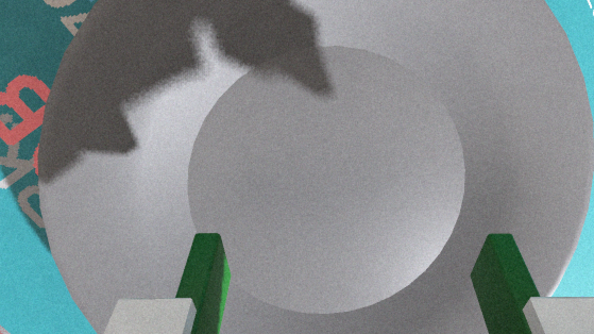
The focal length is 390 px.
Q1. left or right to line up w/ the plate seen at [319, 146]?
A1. Left.

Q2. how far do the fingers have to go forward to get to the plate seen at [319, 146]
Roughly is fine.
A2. 55 mm.

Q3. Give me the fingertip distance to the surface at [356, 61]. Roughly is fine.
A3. 79 mm.

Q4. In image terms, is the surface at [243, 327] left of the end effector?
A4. Yep.

